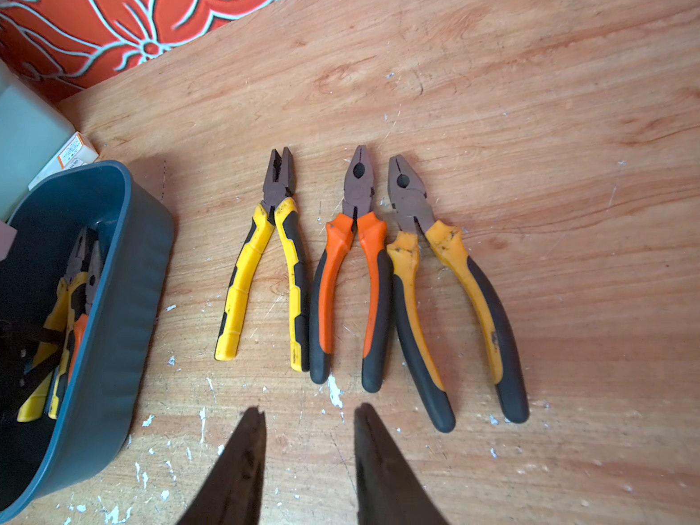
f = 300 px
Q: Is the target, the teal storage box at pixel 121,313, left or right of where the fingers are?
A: left
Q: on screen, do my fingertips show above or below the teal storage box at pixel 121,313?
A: below
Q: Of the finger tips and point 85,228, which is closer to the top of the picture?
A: point 85,228
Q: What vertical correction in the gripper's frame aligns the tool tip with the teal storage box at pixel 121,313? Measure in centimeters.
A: 5.4 centimetres down
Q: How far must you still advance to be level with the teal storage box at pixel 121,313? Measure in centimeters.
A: 12.1 centimetres
